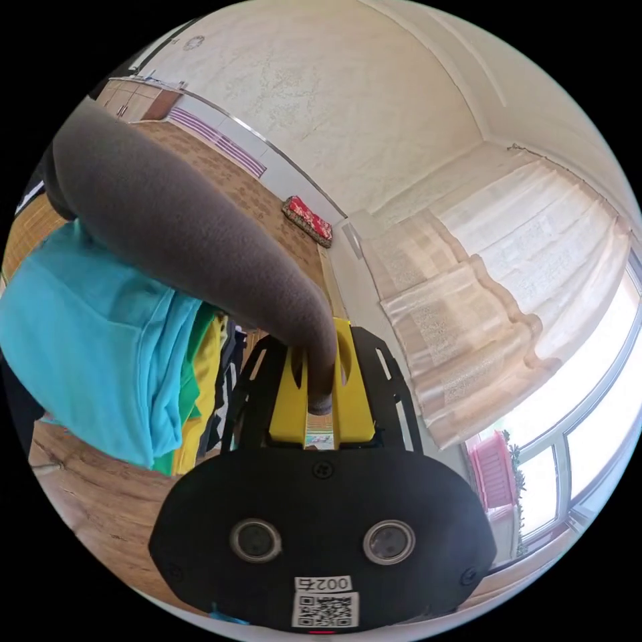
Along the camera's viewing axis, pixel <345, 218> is 199.4 centimeters out.
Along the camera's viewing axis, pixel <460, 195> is 110.0 centimeters out.
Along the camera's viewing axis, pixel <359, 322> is 116.8 centimeters out.
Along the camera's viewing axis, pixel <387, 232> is 145.5 centimeters out.
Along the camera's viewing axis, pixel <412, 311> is 98.7 centimeters out.
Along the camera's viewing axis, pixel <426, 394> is 72.1 centimeters out.
